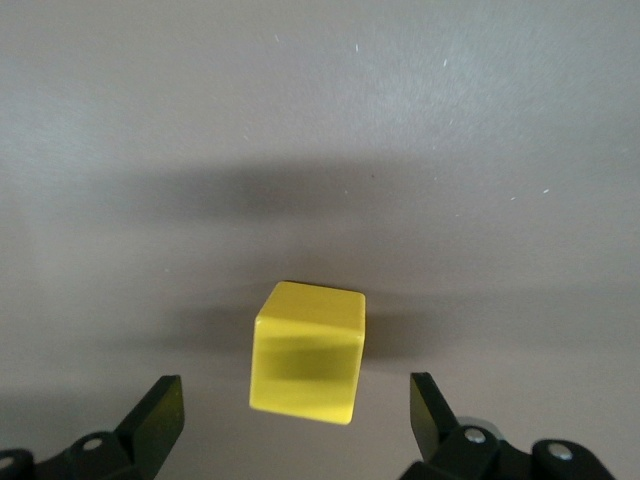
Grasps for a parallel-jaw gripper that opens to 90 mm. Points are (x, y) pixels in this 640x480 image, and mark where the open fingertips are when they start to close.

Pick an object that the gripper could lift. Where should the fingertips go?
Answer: [[247, 327], [380, 349]]

